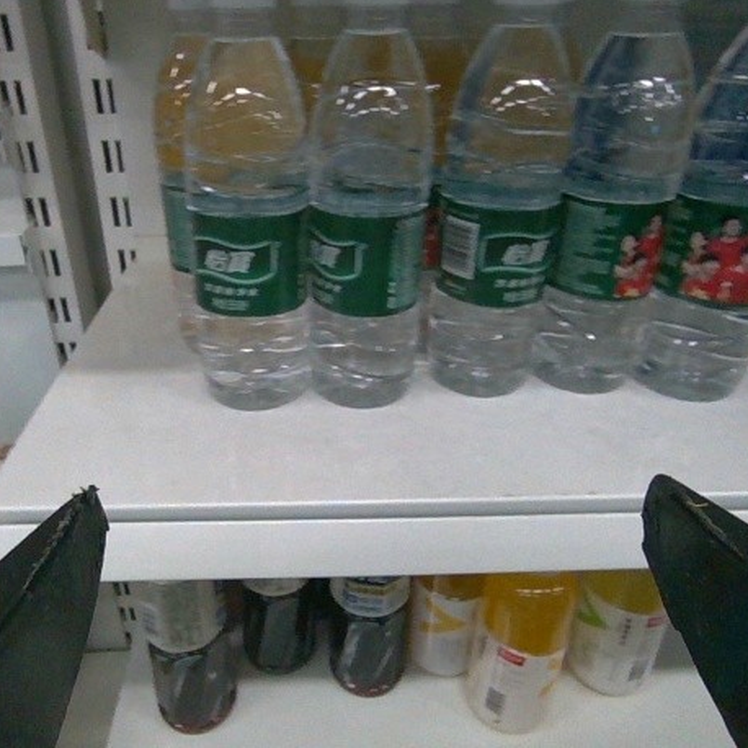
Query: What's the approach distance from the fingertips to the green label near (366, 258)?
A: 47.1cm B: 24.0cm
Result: B: 24.0cm
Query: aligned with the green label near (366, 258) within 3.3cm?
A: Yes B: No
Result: B: No
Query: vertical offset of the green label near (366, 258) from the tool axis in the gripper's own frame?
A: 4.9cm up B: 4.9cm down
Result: B: 4.9cm down
